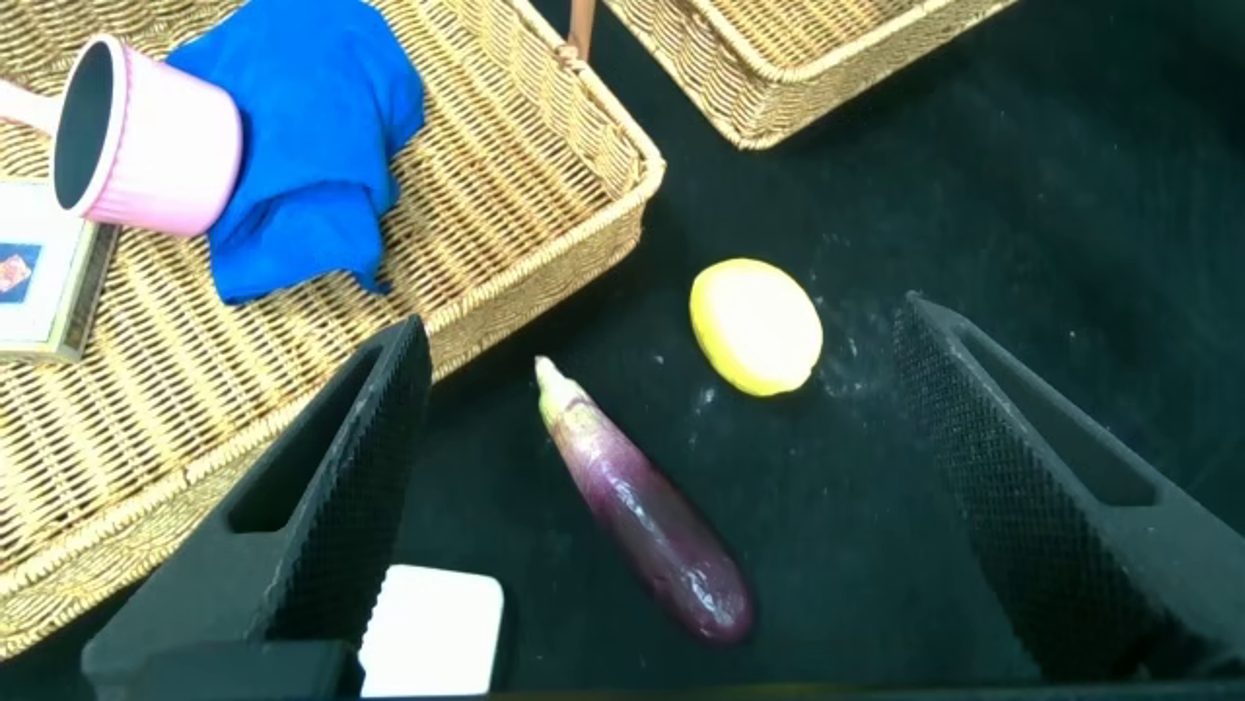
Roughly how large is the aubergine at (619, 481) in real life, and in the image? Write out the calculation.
True size ≈ 16.8 cm
Endpoints: (535, 374), (742, 637)
Apparent size = sqrt((742 - 535)^2 + (637 - 374)^2) = 335 px
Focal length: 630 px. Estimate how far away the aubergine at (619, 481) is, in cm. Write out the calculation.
Depth = focal length * true size / apparent size = 630 * 16.8 / 335 = 31.6 cm
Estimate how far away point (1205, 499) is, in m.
0.385
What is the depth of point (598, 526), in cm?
33.2
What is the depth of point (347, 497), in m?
0.086
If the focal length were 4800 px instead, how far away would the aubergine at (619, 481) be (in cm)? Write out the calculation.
Depth = focal length * true size / apparent size = 4800 * 16.8 / 335 = 240.7 cm
